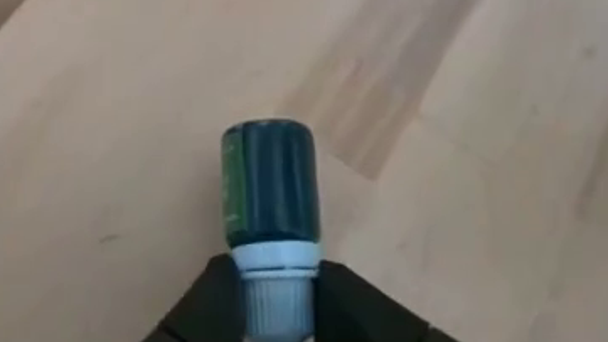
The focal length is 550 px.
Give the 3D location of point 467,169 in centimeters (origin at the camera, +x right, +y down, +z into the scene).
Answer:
(4.1, 0.0, 14.5)

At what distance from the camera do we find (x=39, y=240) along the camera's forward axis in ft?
0.39

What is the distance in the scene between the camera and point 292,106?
0.462ft

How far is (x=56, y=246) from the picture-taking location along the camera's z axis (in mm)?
118

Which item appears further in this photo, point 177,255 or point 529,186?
point 529,186

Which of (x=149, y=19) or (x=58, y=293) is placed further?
(x=149, y=19)

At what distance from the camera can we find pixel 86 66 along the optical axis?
0.435 ft

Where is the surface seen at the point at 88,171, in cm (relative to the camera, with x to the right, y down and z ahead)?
(-5.2, 0.0, 12.5)

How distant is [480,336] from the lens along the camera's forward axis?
13.3cm

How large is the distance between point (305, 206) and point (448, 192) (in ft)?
0.18

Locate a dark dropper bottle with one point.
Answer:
(268, 184)

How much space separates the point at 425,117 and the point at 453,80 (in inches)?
0.56

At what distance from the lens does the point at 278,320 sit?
0.10m

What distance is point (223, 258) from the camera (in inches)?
3.98

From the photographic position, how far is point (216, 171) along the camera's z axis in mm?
131

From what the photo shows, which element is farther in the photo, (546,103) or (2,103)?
(546,103)

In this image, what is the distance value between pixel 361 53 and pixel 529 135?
0.05 metres

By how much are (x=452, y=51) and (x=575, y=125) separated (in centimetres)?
3.8
